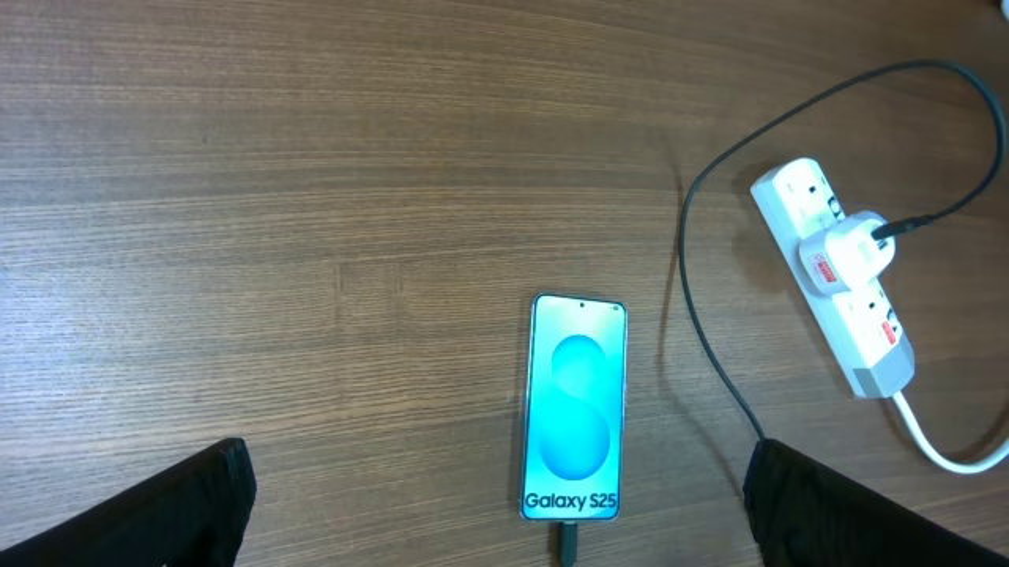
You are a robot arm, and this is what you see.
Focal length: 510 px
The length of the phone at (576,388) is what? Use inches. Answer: 5.7 in
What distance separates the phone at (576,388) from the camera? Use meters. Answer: 0.343 m
